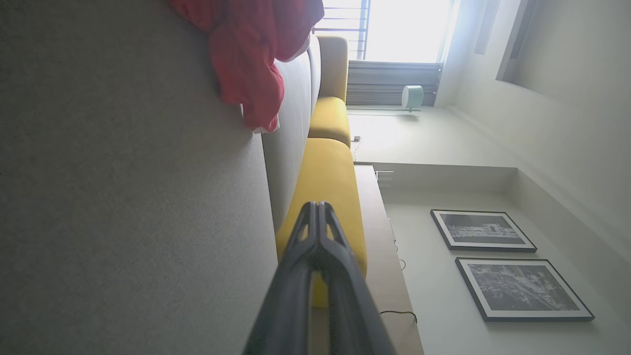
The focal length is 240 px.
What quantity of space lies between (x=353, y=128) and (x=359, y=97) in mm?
987

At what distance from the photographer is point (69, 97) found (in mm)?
119

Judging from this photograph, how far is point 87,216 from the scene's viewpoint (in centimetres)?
13.3

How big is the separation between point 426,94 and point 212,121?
11.640 feet

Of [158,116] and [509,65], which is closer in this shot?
[158,116]

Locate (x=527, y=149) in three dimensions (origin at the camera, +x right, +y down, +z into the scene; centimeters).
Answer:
(172.8, -16.4, 188.3)

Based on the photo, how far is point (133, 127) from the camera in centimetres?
16.0

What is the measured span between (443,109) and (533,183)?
1727 millimetres

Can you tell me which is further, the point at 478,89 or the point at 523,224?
the point at 478,89

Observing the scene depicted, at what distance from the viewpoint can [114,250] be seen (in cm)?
14.9

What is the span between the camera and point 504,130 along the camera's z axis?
2.135 m

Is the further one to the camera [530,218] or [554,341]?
[530,218]

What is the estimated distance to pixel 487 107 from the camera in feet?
7.808

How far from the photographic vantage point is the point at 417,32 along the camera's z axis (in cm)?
305.0

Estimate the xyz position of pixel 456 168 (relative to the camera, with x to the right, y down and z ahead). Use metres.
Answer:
(1.167, -0.005, 1.950)

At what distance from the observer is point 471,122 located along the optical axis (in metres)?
2.659

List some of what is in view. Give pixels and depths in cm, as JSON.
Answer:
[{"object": "garment", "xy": [252, 53], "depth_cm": 22.6}]

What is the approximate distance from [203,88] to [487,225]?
6.838 feet
